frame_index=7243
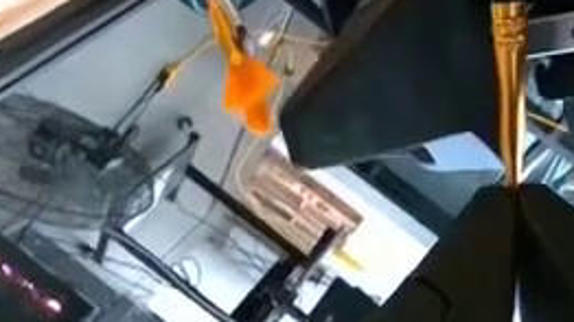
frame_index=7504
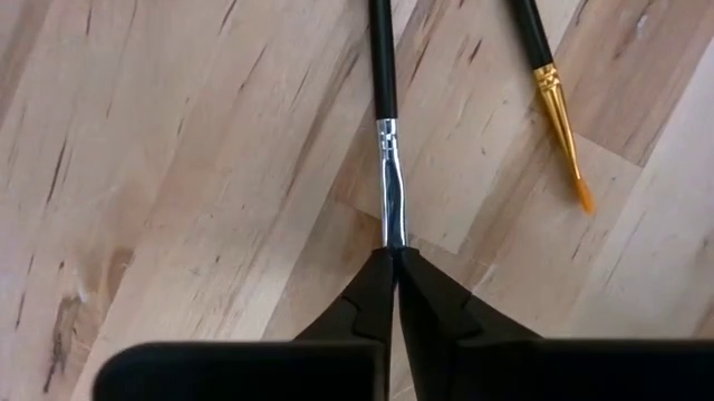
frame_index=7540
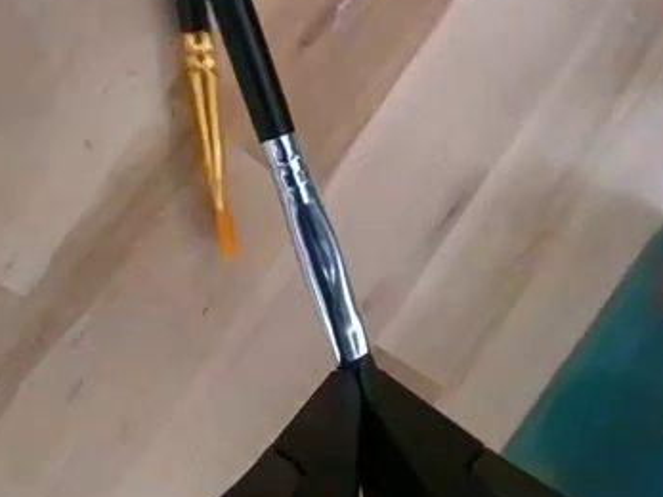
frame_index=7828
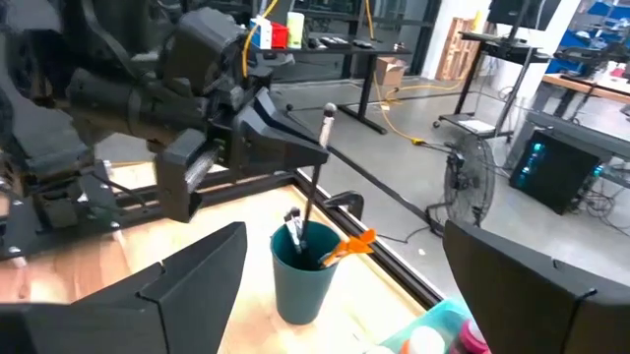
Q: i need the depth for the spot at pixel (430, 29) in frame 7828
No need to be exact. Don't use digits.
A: Four thousand seven hundred thirty-five millimetres.
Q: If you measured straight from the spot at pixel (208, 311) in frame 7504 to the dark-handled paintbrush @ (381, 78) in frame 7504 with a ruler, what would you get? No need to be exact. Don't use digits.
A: Seventy-three millimetres.
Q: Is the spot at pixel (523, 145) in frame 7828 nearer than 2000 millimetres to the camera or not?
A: No.
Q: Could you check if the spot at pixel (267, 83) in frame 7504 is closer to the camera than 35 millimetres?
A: No.
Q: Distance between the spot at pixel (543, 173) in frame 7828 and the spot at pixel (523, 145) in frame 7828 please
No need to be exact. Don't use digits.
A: Three hundred sixty-two millimetres.
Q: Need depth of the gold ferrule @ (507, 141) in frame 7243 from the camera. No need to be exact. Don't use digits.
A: One hundred millimetres.
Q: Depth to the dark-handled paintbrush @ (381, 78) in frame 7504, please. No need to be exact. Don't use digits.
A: Eighty-four millimetres.
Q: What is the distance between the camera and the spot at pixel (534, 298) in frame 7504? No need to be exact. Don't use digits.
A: Ninety-nine millimetres.
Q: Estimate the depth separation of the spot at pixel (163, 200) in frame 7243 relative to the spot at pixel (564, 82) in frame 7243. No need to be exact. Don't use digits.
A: Three thousand seven hundred sixty-four millimetres.
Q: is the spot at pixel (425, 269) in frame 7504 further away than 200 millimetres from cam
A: No.
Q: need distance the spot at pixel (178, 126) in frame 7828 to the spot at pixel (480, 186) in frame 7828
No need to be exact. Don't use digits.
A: One thousand seven hundred ninety millimetres.
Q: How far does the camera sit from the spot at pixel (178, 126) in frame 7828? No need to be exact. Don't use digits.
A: Two hundred twenty-eight millimetres.
